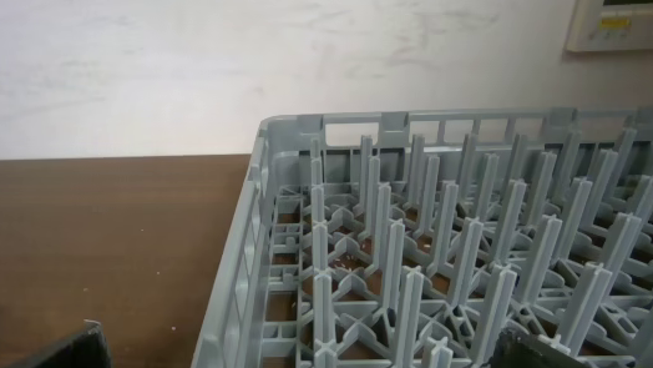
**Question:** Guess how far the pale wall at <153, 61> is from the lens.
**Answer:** The pale wall at <153, 61> sits about 0.531 m away.

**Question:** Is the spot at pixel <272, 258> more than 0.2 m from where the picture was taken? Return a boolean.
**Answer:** true

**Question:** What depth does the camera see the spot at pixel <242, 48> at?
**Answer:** The spot at pixel <242, 48> sits about 0.523 m away.

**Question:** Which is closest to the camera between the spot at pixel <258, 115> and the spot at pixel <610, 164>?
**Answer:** The spot at pixel <610, 164>.

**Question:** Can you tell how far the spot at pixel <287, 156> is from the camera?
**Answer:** The depth is 0.440 m.

